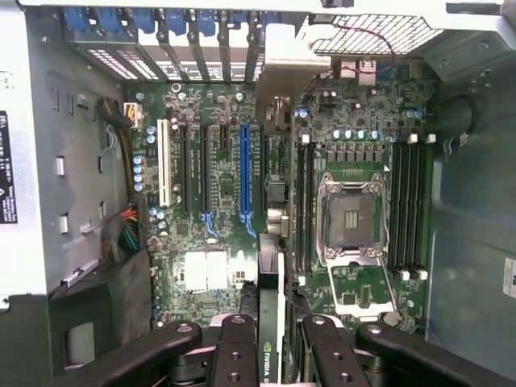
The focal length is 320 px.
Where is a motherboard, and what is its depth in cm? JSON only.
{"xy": [344, 173], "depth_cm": 34.2}
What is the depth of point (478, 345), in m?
0.280
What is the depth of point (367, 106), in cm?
33.6
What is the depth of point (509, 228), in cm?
24.7
